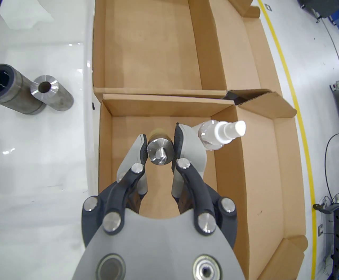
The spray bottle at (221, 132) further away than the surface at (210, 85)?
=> no
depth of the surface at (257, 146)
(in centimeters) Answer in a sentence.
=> The z-distance from the camera to the surface at (257, 146) is 24.0 cm.
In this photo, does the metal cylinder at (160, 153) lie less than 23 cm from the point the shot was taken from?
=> yes
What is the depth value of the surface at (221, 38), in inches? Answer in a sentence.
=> The surface at (221, 38) lies at roughly 9.2 in from the camera.
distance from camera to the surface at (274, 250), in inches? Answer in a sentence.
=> The camera sees the surface at (274, 250) at a depth of 9.8 in.
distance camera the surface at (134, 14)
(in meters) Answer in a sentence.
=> The surface at (134, 14) has a depth from the camera of 0.270 m.
